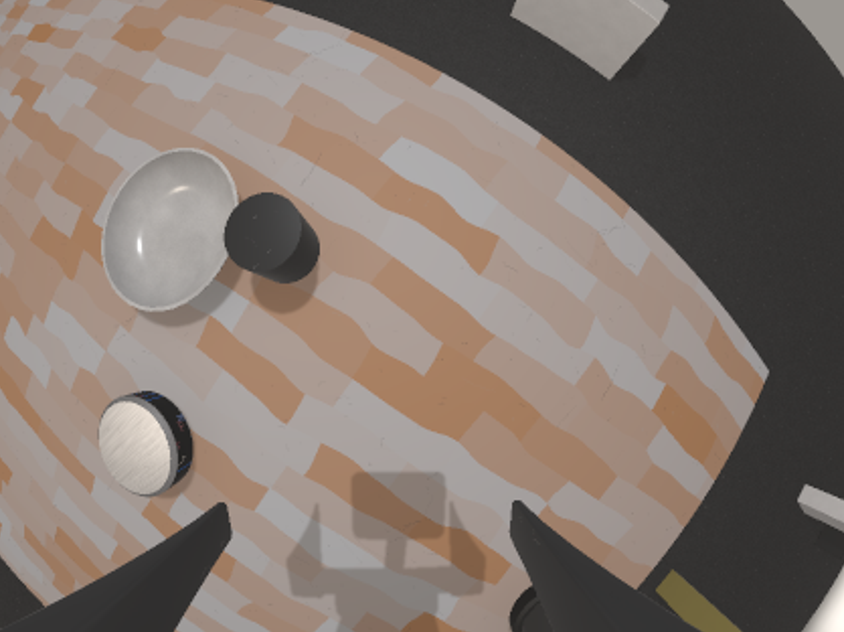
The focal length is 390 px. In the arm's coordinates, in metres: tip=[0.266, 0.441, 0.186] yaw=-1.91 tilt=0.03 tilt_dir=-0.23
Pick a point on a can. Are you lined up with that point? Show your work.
Can: pixel (146, 442)
Spot straight below the gripper: (382, 415)
Offset right in the picture ≈ -0.182 m
Offset up in the picture ≈ -0.014 m
Picture right, in the arm's axes = (cos(yaw), sin(yaw)) = (cos(-1.91), sin(-1.91)) = (-0.333, -0.943)
Picture up, in the arm's axes = (-sin(yaw), cos(yaw)) = (0.943, -0.333)
Move = offset right · picture right + offset up · picture up = -0.182 · (-0.333, -0.943) + (-0.014) · (0.943, -0.333) = (0.047, 0.176) m
Goal = tip + move = (0.266, 0.441) + (0.047, 0.176) = (0.313, 0.617) m
Distance to move = √(0.047² + 0.176²) = 0.182 m
Lined up (within 0.02 m)? 0.182 ≥ 0.02, so no
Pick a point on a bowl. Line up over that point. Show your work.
Bowl: pixel (169, 229)
Spot straight below the gripper: (382, 415)
Offset right in the picture ≈ -0.173 m
Offset up in the picture ≈ 0.155 m
Picture right, in the arm's axes = (cos(yaw), sin(yaw)) = (cos(-1.91), sin(-1.91)) = (-0.333, -0.943)
Picture up, in the arm's axes = (-sin(yaw), cos(yaw)) = (0.943, -0.333)
Move = offset right · picture right + offset up · picture up = -0.173 · (-0.333, -0.943) + 0.155 · (0.943, -0.333) = (0.204, 0.112) m
Goal = tip + move = (0.266, 0.441) + (0.204, 0.112) = (0.470, 0.553) m
Distance to move = √(0.204² + 0.112²) = 0.233 m
Lined up to begin with (within 0.02 m)? 0.233 ≥ 0.02, so no
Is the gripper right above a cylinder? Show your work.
Cylinder: pixel (272, 238)
Spot straight below the gripper: (382, 415)
Offset right in the picture ≈ -0.061 m
Offset up in the picture ≈ 0.122 m
Picture right, in the arm's axes = (cos(yaw), sin(yaw)) = (cos(-1.91), sin(-1.91)) = (-0.333, -0.943)
Picture up, in the arm's axes = (-sin(yaw), cos(yaw)) = (0.943, -0.333)
Move = offset right · picture right + offset up · picture up = -0.061 · (-0.333, -0.943) + 0.122 · (0.943, -0.333) = (0.135, 0.017) m
Goal = tip + move = (0.266, 0.441) + (0.135, 0.017) = (0.401, 0.458) m
Distance to move = √(0.135² + 0.017²) = 0.136 m
Lined up (within 0.02 m)? 0.136 ≥ 0.02, so no
